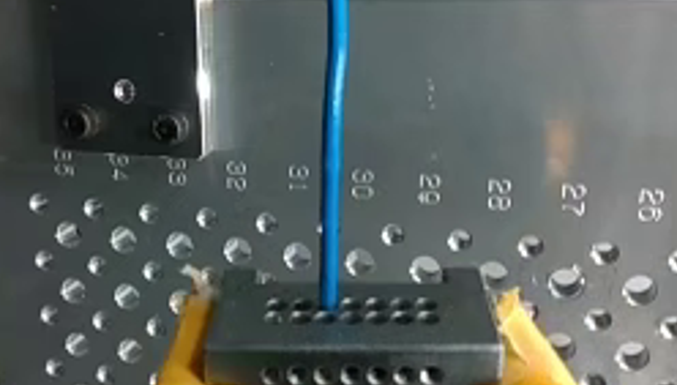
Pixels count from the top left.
> Need depth of the point at 555,258 from the camera.
23.4 centimeters.
> whether the point at 301,364 is farther from the viewer than the point at 181,140
(Y/N)
N.
> In this picture, how far from the camera is the point at 361,91?
23.6 centimeters.
> Please report the distance between the lens and the point at 353,99.
23.7 centimeters.
> Give me the direct distance from the point at 301,364 to the point at 353,99.
14.0 centimeters.
> I need the actual distance from the point at 506,200 to the point at 181,140, not the on-screen one.
9.8 centimeters.
> what depth is the point at 132,230 at
26.7 centimeters.
> Next, the distance between the point at 555,258 and the point at 361,91.
7.3 centimeters.
